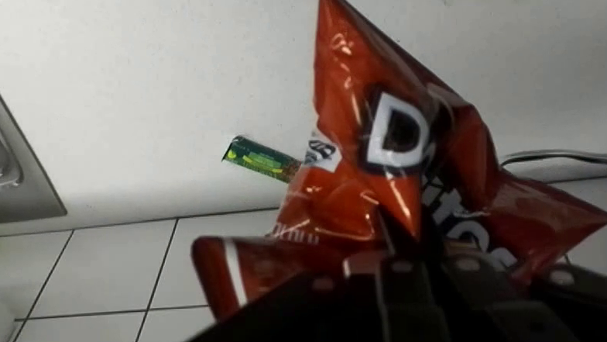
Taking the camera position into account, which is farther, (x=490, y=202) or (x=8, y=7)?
(x=8, y=7)

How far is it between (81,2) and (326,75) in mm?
707

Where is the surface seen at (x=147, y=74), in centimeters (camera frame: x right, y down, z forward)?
(-22.7, -14.1, 82.8)

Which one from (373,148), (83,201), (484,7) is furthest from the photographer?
(83,201)

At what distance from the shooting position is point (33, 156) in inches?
36.95

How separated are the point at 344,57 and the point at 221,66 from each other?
0.672 meters

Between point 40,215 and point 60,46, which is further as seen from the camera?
point 40,215

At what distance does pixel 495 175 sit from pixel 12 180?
3.219 feet

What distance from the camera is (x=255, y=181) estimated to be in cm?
93.2

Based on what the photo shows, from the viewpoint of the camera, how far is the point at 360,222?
0.158m

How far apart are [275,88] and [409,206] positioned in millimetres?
692

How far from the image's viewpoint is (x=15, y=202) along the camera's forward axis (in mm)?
1006

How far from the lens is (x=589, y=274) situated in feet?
0.400

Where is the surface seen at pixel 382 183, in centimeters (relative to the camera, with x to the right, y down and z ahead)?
(2.1, 0.3, 15.1)

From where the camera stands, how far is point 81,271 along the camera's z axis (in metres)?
0.922

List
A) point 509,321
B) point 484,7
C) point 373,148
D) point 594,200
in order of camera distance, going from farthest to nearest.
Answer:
point 594,200 → point 484,7 → point 373,148 → point 509,321

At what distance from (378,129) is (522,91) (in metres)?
0.714

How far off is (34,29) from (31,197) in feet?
1.077

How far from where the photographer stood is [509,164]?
87.7 centimetres

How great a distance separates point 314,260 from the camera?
0.512ft

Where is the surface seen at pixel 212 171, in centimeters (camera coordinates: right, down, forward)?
(-14.9, 0.1, 92.8)

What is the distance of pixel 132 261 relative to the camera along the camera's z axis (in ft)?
3.015

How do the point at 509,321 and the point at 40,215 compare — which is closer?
the point at 509,321
